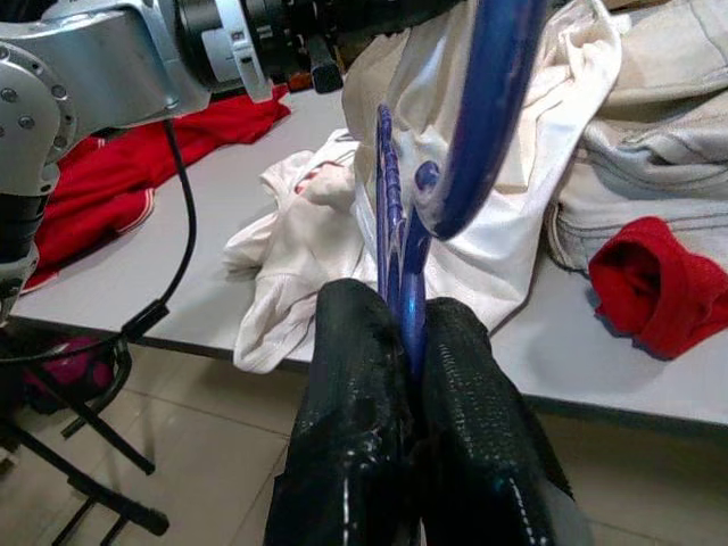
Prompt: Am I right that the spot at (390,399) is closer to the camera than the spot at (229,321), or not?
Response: Yes

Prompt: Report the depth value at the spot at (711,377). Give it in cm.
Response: 23.0 centimeters

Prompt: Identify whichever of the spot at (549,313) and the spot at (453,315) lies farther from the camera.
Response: The spot at (549,313)

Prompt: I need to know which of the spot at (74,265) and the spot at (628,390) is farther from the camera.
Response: The spot at (74,265)

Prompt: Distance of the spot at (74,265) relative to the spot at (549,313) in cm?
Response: 57.7 centimeters

